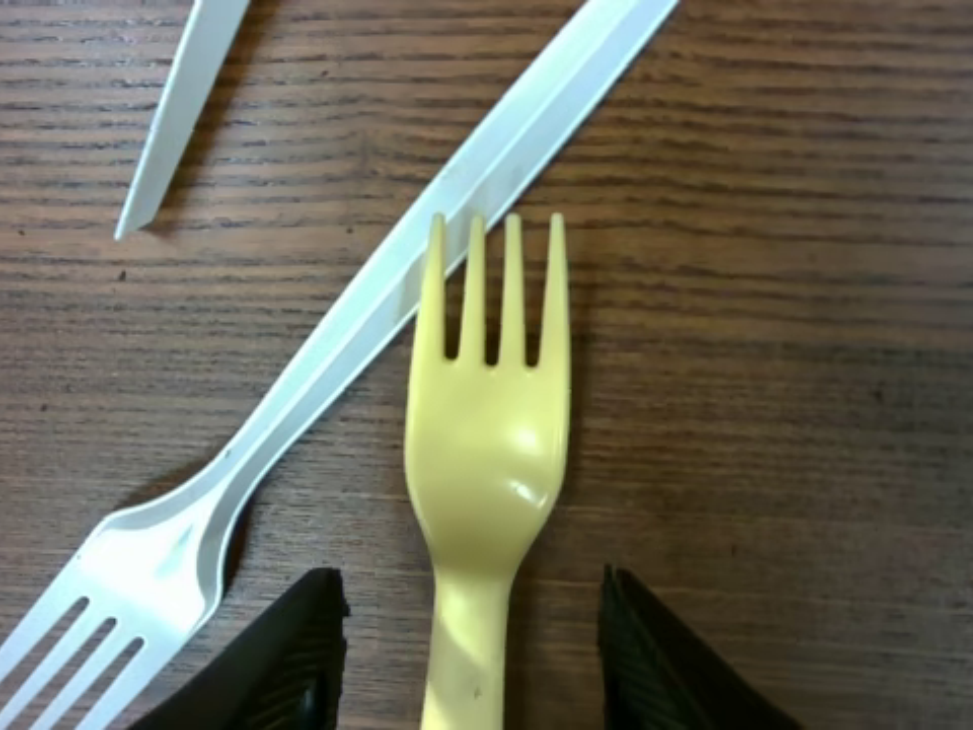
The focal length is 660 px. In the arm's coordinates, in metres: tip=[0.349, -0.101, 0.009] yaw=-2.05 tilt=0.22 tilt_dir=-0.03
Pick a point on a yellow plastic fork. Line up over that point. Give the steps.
Yellow plastic fork: at (485, 436)
Spot straight below the gripper: (473, 574)
Offset right in the picture ≈ 0.001 m
Offset up in the picture ≈ 0.021 m
Picture right, in the arm's axes = (cos(yaw), sin(yaw)) = (cos(-2.05), sin(-2.05)) = (-0.461, -0.887)
Picture up, in the arm's axes = (-sin(yaw), cos(yaw)) = (0.887, -0.461)
Move = offset right × picture right + offset up × picture up = 0.001 × (-0.461, -0.887) + 0.021 × (0.887, -0.461) = (0.018, -0.011) m
New position = tip + move = (0.349, -0.101) + (0.018, -0.011) = (0.367, -0.112) m
Length of the move = √(0.018² + (-0.011)²) = 0.021 m
Already lined up (within 0.02 m)? 0.021 ≥ 0.02, so no
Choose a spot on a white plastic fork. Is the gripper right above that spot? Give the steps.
White plastic fork: at (343, 335)
Spot straight below the gripper: (473, 574)
Offset right in the picture ≈ -0.022 m
Offset up in the picture ≈ 0.034 m
Picture right, in the arm's axes = (cos(yaw), sin(yaw)) = (cos(-2.05), sin(-2.05)) = (-0.461, -0.887)
Picture up, in the arm's axes = (-sin(yaw), cos(yaw)) = (0.887, -0.461)
Move = offset right × picture right + offset up × picture up = -0.022 × (-0.461, -0.887) + 0.034 × (0.887, -0.461) = (0.040, 0.004) m
New position = tip + move = (0.349, -0.101) + (0.040, 0.004) = (0.389, -0.097) m
Length of the move = √(0.040² + 0.004²) = 0.040 m
Lined up (within 0.02 m)? 0.040 ≥ 0.02, so no
